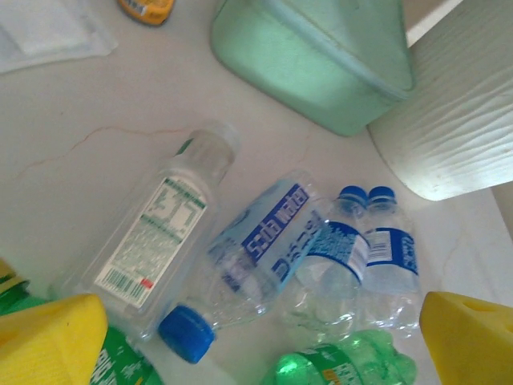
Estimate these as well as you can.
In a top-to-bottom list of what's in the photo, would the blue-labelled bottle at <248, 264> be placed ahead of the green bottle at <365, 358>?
Yes.
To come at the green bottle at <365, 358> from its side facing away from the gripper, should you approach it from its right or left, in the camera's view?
Right.
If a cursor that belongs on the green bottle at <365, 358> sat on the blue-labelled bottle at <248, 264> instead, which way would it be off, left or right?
Left.
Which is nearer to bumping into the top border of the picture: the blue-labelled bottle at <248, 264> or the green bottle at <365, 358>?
The blue-labelled bottle.
